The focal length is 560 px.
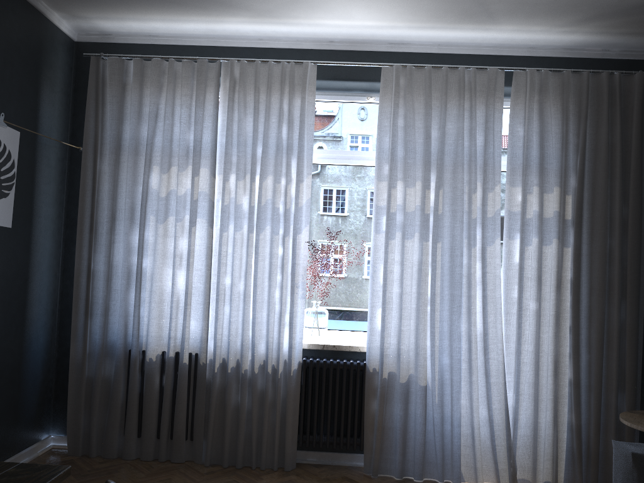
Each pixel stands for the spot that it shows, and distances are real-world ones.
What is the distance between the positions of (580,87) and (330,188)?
1855 millimetres

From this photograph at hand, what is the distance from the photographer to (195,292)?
386 centimetres

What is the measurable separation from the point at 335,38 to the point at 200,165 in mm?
1310

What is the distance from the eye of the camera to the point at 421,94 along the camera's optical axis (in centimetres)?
382

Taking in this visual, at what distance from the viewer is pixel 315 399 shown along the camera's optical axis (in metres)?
3.78

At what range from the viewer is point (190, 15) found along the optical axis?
12.1ft

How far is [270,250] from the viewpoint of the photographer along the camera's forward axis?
380cm

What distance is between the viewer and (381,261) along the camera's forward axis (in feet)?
12.4

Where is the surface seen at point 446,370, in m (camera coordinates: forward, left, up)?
(3.73, -0.83, -0.80)

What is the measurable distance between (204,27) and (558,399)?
348 centimetres

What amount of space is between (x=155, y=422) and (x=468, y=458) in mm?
2115

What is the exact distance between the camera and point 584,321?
371 cm

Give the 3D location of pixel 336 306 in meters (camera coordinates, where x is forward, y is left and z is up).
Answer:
(4.17, -0.11, -0.42)

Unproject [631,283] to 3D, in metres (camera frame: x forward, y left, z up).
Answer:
(3.67, -2.04, -0.22)

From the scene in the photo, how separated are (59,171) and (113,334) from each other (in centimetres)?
123

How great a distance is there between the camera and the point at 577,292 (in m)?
3.68

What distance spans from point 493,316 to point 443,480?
1.12 m

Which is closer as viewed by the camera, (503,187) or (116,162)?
(116,162)

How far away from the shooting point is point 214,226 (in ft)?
12.5

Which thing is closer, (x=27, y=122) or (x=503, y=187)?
(x=27, y=122)

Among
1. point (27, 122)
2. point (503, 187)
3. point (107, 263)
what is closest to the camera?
point (27, 122)

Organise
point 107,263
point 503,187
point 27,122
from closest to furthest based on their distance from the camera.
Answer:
point 27,122, point 107,263, point 503,187
